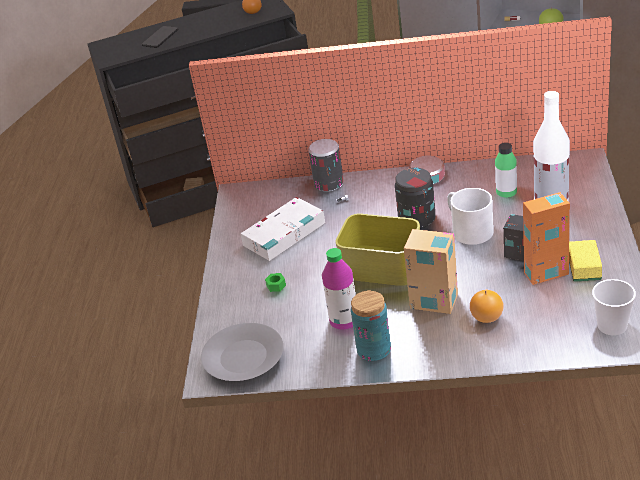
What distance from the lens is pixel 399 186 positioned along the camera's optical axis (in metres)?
2.368

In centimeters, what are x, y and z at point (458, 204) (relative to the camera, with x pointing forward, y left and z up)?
(237.9, -31.1, 8.0)

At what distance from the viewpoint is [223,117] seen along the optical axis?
2.570 m

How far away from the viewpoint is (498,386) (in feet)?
9.876

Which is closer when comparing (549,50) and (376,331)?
(376,331)

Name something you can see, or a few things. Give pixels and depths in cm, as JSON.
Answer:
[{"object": "cup", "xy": [613, 305], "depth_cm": 201.2}, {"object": "bottle", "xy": [338, 290], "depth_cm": 212.1}]

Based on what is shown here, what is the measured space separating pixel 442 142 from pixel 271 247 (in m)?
0.527

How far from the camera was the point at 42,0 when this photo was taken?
4.659 metres

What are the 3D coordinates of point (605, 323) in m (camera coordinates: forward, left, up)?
(2.054, -0.553, -0.162)

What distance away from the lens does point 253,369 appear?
6.957 ft

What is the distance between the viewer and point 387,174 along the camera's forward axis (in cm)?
261.2

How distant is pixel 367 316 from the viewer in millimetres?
2026

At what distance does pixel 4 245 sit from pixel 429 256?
7.385 feet

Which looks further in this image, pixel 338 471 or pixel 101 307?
pixel 101 307

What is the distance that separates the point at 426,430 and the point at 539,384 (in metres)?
0.356

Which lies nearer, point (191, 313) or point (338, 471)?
point (338, 471)

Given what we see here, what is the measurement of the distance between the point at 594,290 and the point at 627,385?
99.9 cm

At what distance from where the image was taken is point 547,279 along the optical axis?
7.282 ft
